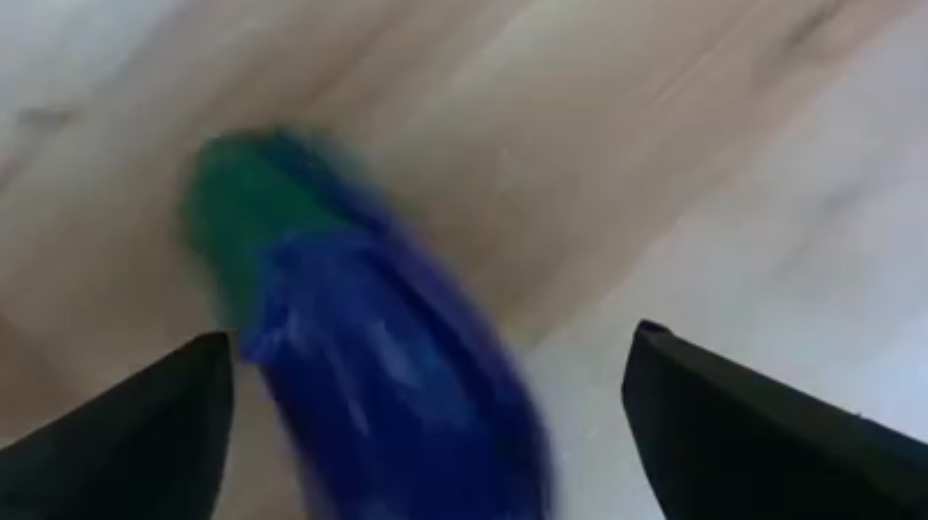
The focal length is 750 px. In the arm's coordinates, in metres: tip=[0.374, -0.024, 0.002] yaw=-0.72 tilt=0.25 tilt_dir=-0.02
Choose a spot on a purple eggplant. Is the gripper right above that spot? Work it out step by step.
Purple eggplant: pixel (383, 397)
Going straight down, the gripper lands at: (424, 364)
Error right in the image: about -0.010 m
Error up in the image: about 0.003 m
Image right, in the arm's axes = (cos(yaw), sin(yaw)) = (cos(-0.72), sin(-0.72)) = (0.752, -0.659)
Image up, in the arm's axes = (-sin(yaw), cos(yaw)) = (0.659, 0.752)
Move = error right * image right + error up * image up = -0.010 * (0.752, -0.659) + 0.003 * (0.659, 0.752) = (-0.006, 0.009) m
New position = tip + move = (0.374, -0.024) + (-0.006, 0.009) = (0.368, -0.015) m
Length of the move = sqrt((-0.006)^2 + 0.009^2) = 0.011 m
Lined up (within 0.02 m)? 0.011 < 0.02, so yes
